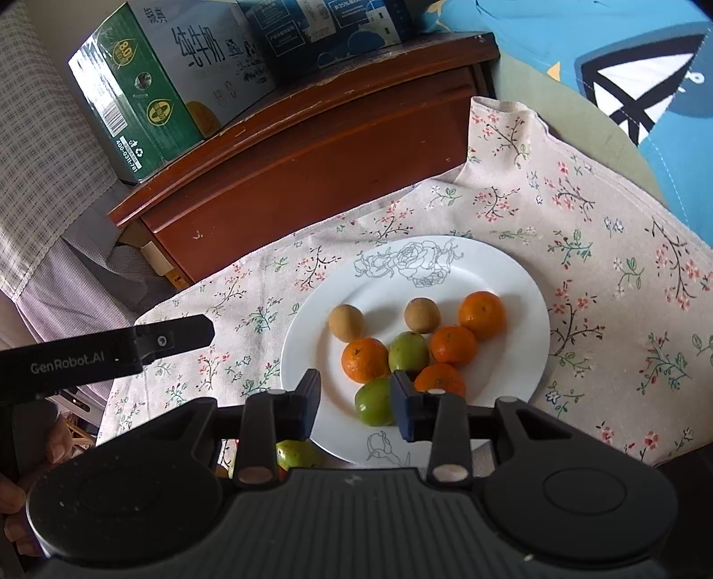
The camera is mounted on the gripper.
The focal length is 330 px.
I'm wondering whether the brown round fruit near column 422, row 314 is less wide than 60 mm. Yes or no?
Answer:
yes
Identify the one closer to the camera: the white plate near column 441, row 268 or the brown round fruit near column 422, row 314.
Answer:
brown round fruit
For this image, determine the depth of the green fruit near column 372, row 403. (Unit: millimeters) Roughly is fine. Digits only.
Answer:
190
